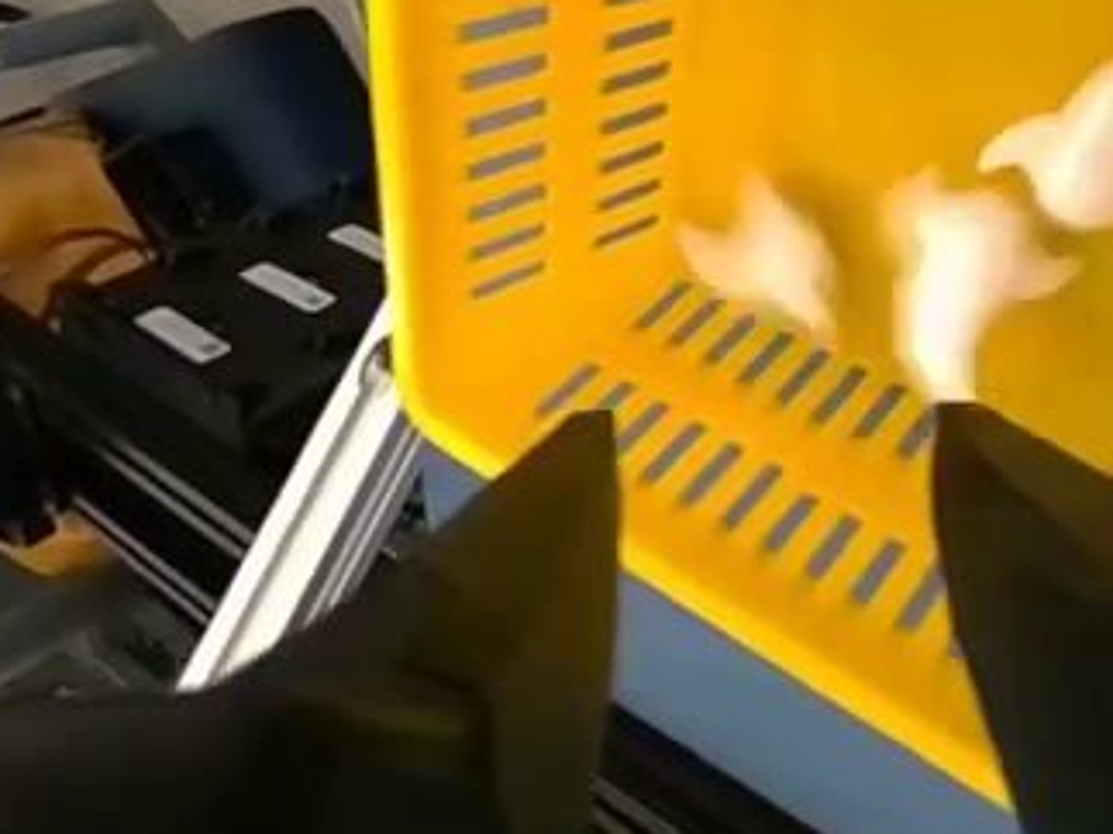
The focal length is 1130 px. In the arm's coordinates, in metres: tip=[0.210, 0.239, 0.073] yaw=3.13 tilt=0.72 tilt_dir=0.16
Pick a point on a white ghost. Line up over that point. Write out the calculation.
White ghost: at (969, 277)
Where the gripper would land: (1059, 253)
Error right in the image ≈ -0.009 m
Error up in the image ≈ -0.004 m
Image right, in the arm's axes = (cos(yaw), sin(yaw)) = (cos(3.13), sin(3.13)) = (-1.000, 0.012)
Image up, in the arm's axes = (-sin(yaw), cos(yaw)) = (-0.012, -1.000)
Move = error right × image right + error up × image up = -0.009 × (-1.000, 0.012) + (-0.004) × (-0.012, -1.000) = (0.009, 0.004) m
Target = tip + move = (0.210, 0.239) + (0.009, 0.004) = (0.219, 0.243) m
Length of the move = √(0.009² + 0.004²) = 0.010 m
Already lined up (within 0.02 m)? 0.010 < 0.02, so yes
